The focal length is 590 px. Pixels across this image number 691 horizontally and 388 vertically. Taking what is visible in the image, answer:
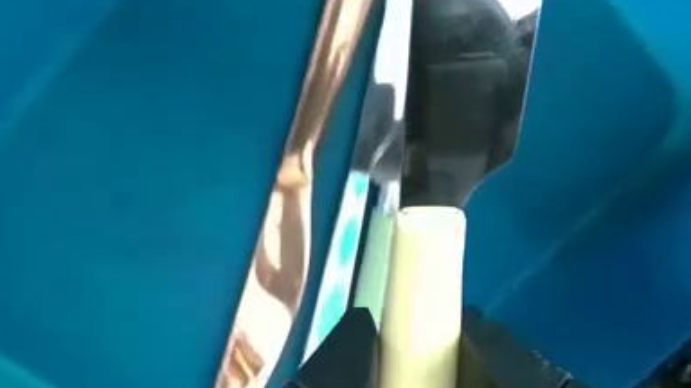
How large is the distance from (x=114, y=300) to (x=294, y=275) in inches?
2.50

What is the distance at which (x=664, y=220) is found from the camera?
202 millimetres

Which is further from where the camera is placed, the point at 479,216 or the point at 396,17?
the point at 479,216

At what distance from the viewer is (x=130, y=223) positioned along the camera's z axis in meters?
0.198

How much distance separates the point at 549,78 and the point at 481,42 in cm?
12.4

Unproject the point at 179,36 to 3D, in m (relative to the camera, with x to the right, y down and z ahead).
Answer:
(-0.050, -0.048, 0.184)

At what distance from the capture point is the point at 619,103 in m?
0.208

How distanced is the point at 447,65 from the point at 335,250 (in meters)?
0.115

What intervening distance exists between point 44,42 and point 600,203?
0.638ft

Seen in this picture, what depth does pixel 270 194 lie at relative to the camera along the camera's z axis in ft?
0.659

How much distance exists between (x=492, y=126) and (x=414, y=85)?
0.048 ft

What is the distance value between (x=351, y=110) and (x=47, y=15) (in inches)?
3.61

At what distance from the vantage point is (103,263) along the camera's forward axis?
201mm

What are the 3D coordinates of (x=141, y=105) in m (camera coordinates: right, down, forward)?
(-0.064, -0.028, 0.188)

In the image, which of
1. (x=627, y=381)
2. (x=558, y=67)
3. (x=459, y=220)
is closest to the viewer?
(x=459, y=220)

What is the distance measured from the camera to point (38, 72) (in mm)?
181

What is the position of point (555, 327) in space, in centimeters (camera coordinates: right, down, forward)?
(7.7, 4.9, 20.9)

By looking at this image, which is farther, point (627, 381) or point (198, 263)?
point (198, 263)

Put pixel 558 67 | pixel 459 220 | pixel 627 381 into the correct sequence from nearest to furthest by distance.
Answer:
pixel 459 220 < pixel 627 381 < pixel 558 67

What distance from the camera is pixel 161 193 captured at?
19.7cm

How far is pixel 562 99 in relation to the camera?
0.674ft

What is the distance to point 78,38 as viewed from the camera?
180 mm
